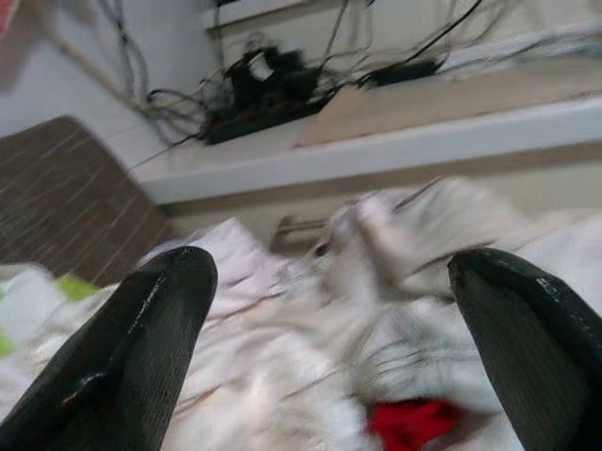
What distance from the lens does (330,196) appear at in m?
0.449

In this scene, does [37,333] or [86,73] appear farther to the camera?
[86,73]

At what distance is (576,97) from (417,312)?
31.2cm

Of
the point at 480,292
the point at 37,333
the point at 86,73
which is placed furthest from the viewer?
the point at 86,73

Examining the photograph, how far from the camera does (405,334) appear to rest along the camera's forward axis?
0.234 metres

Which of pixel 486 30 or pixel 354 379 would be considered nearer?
pixel 354 379

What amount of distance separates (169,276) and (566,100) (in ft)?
1.465

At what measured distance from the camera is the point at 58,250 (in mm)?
361

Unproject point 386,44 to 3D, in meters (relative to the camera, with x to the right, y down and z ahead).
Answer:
(0.178, -0.399, 0.815)

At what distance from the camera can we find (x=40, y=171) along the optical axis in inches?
15.08

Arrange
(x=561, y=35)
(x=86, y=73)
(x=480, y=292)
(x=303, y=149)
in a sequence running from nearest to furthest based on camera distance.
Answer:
(x=480, y=292), (x=303, y=149), (x=86, y=73), (x=561, y=35)

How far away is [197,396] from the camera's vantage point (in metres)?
0.209

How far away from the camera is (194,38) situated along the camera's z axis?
0.798 m

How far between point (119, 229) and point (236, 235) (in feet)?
0.487

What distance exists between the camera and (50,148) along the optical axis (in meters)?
0.402

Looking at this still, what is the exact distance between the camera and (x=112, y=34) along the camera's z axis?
1.868 feet

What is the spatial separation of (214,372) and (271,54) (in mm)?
708

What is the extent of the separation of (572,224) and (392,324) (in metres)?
0.130

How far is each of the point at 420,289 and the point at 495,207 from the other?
0.085 meters

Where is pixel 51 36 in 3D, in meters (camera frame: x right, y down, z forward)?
(-0.314, -0.242, 0.470)

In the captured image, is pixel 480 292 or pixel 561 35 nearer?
pixel 480 292

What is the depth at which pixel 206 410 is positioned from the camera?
0.676ft

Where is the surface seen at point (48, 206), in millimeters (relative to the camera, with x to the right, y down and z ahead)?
(-251, -23, 372)
